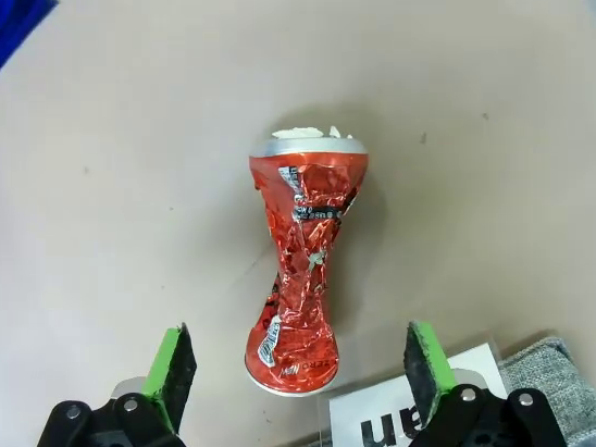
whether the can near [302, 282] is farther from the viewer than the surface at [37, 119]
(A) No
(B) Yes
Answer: A
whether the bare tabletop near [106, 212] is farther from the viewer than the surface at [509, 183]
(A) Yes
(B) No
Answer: A
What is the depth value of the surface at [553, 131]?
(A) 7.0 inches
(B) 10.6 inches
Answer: A
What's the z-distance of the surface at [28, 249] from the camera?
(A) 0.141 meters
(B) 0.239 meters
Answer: B
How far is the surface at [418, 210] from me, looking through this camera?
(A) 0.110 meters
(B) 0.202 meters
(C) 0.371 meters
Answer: B
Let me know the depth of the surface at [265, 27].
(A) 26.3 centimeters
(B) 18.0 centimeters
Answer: B
